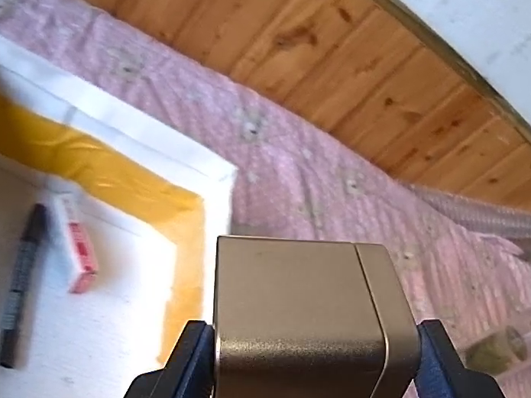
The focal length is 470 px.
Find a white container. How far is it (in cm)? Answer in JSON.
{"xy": [220, 192], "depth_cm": 34.7}
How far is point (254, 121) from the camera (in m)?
0.619
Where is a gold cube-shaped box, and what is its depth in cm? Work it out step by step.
Position in the image: (299, 352)
Endpoints: (214, 338), (419, 341)
Apparent size = sqrt((419 - 214)**2 + (341 - 338)**2) = 205 px
True size ~ 5.0 cm
Depth = focal length * true size / apparent size = 470 * 5.0 / 205 = 11.5 cm
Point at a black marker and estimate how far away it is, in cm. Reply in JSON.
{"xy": [17, 287], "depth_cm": 28.8}
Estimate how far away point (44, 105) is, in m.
0.296
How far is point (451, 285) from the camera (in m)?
0.728
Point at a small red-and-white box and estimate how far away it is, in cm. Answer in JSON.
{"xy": [81, 257], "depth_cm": 31.1}
